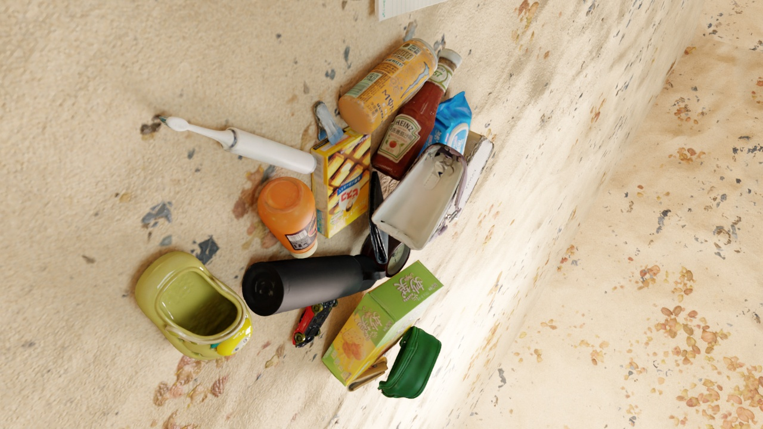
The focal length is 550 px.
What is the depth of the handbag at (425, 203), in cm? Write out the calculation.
Opposite edges: (462, 154), (393, 237)
Real size: about 15.8 cm
Size in the image = sqrt((462 - 393)^2 + (237 - 154)^2) = 108 px
Distance from the camera = focal length * real size / size in the image = 550 * 15.8 / 108 = 80.5 cm
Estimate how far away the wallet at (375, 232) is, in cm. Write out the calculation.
Opposite edges: (372, 172), (381, 264)
Real size: about 14.4 cm
Size in the image = sqrt((381 - 372)^2 + (264 - 172)^2) = 92 px
Distance from the camera = focal length * real size / size in the image = 550 * 14.4 / 92 = 86.1 cm
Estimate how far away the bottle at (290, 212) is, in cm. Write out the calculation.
Opposite edges: (293, 177), (293, 256)
Real size: about 9.9 cm
Size in the image = 256 - 177 = 79 px
Distance from the camera = focal length * real size / size in the image = 550 * 9.9 / 79 = 68.9 cm
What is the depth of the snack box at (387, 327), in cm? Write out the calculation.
Opposite edges: (428, 269), (331, 373)
Real size: about 25.2 cm
Size in the image = sqrt((428 - 331)^2 + (373 - 269)^2) = 142 px
Distance from the camera = focal length * real size / size in the image = 550 * 25.2 / 142 = 97.6 cm
